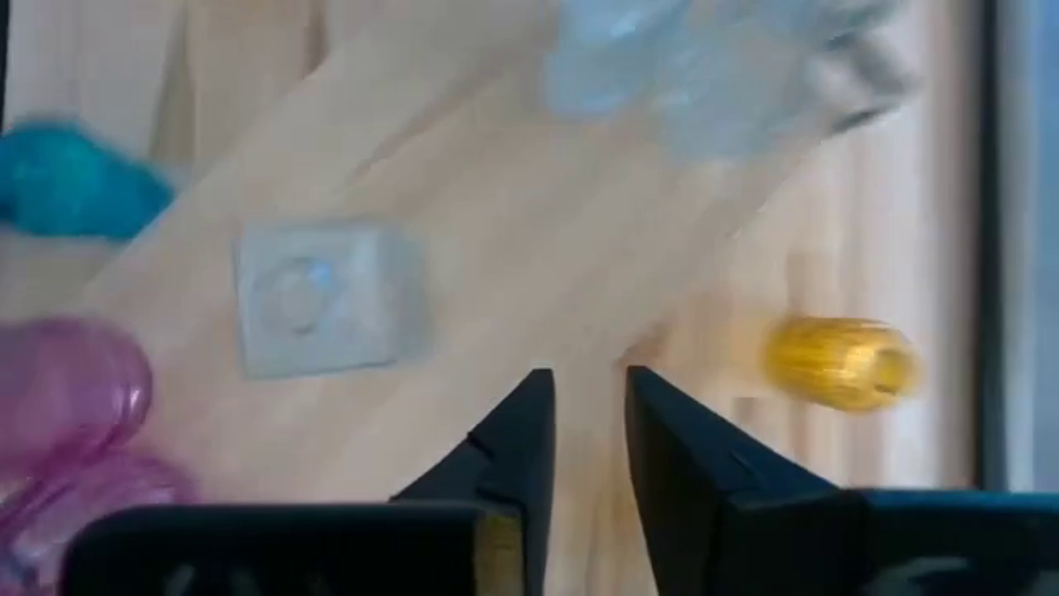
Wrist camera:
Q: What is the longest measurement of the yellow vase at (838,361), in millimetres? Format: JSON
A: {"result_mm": 105}
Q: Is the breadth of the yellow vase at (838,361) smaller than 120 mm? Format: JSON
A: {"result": true}
